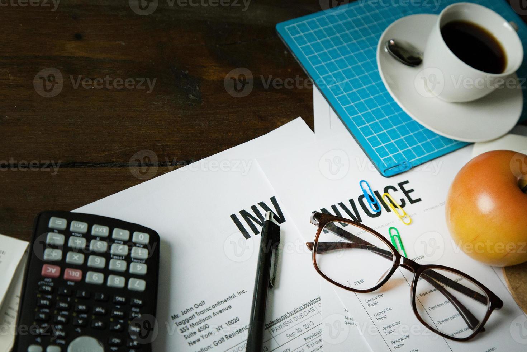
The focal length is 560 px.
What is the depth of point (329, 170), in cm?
40.7
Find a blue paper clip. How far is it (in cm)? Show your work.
Position in the image: (370, 197)
Endpoints: (361, 180), (378, 212)
Span in the image = sqrt((378 - 361)^2 + (212 - 180)^2) = 36 px
Real span: about 2.6 cm
Distance from the camera = focal length * real span / span in the image = 560 * 2.6 / 36 = 40.4 cm
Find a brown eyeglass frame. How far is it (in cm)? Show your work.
Position in the image: (408, 266)
Endpoints: (310, 220), (489, 314)
Span in the image = sqrt((489 - 310)^2 + (314 - 220)^2) = 202 px
Real span: about 13.7 cm
Distance from the camera = focal length * real span / span in the image = 560 * 13.7 / 202 = 38.0 cm
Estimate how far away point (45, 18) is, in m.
0.427
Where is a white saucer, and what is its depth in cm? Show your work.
Position in the image: (439, 110)
Endpoints: (379, 44), (503, 134)
Span in the image = sqrt((503 - 379)^2 + (134 - 44)^2) = 153 px
Real span: about 11.7 cm
Distance from the camera = focal length * real span / span in the image = 560 * 11.7 / 153 = 42.8 cm
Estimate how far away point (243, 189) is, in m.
0.392
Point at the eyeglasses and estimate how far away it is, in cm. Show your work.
Position in the image: (380, 262)
Endpoints: (311, 222), (486, 319)
Span in the image = sqrt((486 - 311)^2 + (319 - 222)^2) = 200 px
Real span: about 13.6 cm
Distance from the camera = focal length * real span / span in the image = 560 * 13.6 / 200 = 38.1 cm
